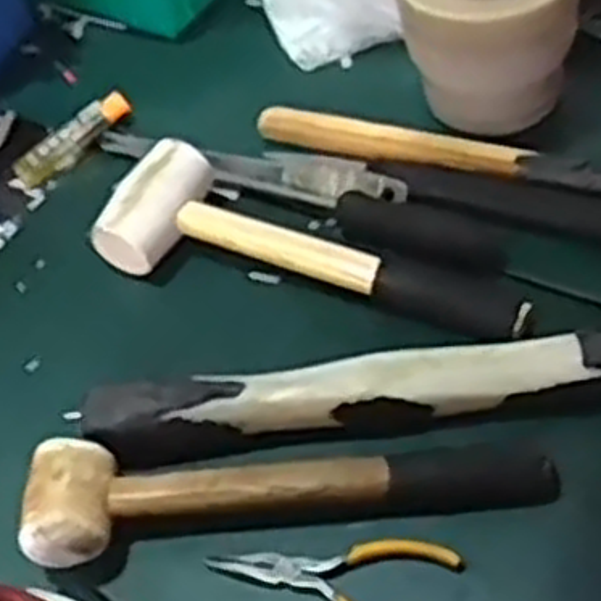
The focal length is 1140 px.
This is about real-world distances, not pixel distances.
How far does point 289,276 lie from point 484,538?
21.3 centimetres

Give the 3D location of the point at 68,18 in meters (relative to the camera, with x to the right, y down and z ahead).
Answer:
(-0.175, -0.213, 0.901)

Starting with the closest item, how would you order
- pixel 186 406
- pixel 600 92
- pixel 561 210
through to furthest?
pixel 186 406
pixel 561 210
pixel 600 92

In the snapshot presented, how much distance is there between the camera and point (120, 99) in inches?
30.90

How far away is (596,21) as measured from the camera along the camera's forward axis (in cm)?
78.2

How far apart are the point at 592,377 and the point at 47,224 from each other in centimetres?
37.3

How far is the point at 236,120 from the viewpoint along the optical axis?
796mm

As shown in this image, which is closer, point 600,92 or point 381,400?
point 381,400

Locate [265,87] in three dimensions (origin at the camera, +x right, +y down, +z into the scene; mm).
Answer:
(-24, -147, 811)

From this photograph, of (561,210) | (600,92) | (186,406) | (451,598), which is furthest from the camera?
(600,92)

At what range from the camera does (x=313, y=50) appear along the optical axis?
0.83m

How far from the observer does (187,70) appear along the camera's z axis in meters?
0.84

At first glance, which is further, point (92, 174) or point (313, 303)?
point (92, 174)

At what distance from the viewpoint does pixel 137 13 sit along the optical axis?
86.8cm

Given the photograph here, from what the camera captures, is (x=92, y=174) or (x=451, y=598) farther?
(x=92, y=174)

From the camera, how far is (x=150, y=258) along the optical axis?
0.69m

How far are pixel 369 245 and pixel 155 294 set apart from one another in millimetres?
135

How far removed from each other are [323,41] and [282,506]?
1.268 feet

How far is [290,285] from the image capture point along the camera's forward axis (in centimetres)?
68.6

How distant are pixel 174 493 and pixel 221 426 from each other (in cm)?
4.4

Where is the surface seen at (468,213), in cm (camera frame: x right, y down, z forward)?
(10.2, -5.3, 69.2)

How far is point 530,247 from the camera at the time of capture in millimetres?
671

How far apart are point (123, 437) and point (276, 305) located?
0.439 ft
